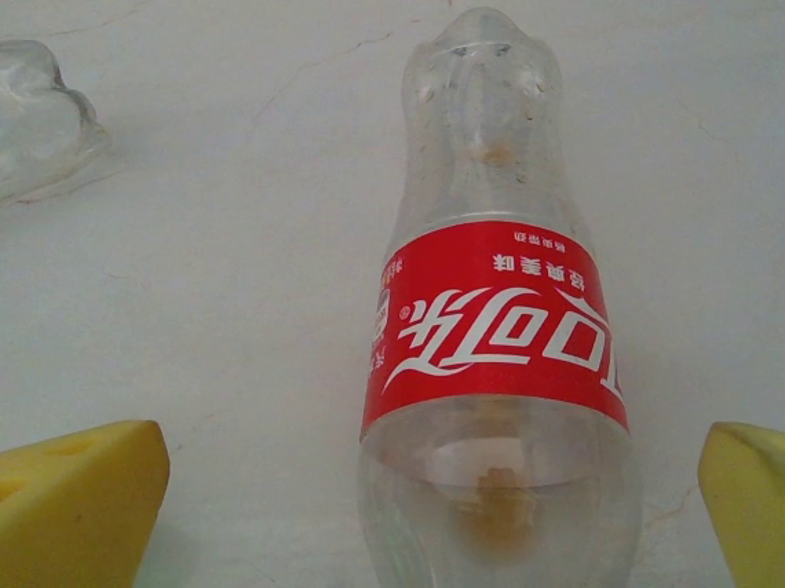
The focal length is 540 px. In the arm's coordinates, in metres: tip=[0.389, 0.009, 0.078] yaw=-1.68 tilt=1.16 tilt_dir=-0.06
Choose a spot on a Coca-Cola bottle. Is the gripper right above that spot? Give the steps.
Coca-Cola bottle: at (490, 339)
Spot straight below the gripper: (438, 471)
Offset right in the picture ~ 0.011 m
Offset up in the picture ~ 0.025 m
Picture right, in the arm's axes = (cos(yaw), sin(yaw)) = (cos(-1.68), sin(-1.68)) = (-0.109, -0.994)
Picture up, in the arm's axes = (-sin(yaw), cos(yaw)) = (0.994, -0.109)
Move = offset right * picture right + offset up * picture up = 0.011 * (-0.109, -0.994) + 0.025 * (0.994, -0.109) = (0.024, -0.014) m
New position = tip + move = (0.389, 0.009) + (0.024, -0.014) = (0.413, -0.005) m
Distance to move = sqrt(0.024**2 + (-0.014)**2) = 0.028 m
Lined up (within 0.02 m)? 0.028 >= 0.02, so no
